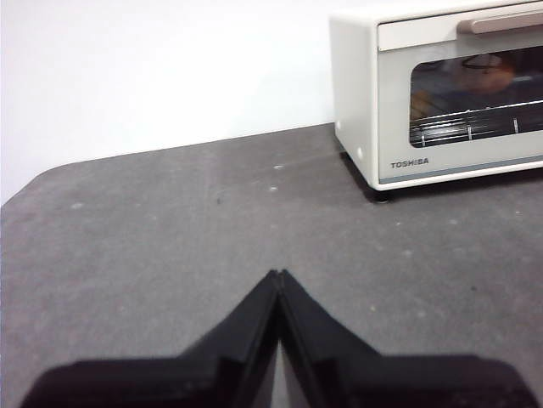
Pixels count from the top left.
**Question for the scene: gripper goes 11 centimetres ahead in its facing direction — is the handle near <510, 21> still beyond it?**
Yes

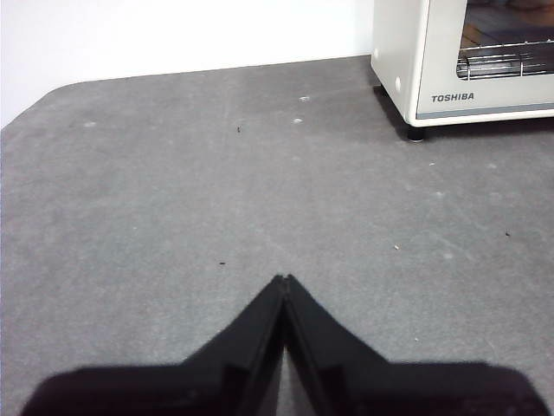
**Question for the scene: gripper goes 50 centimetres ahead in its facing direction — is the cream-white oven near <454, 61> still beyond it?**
No

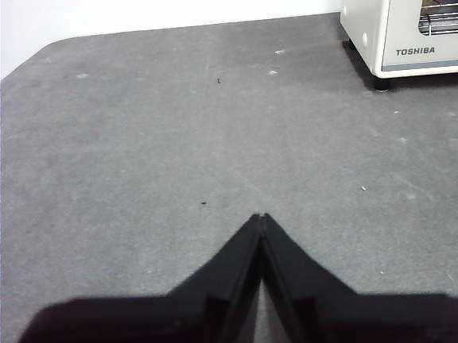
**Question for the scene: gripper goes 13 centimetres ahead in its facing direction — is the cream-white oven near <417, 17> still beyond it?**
Yes

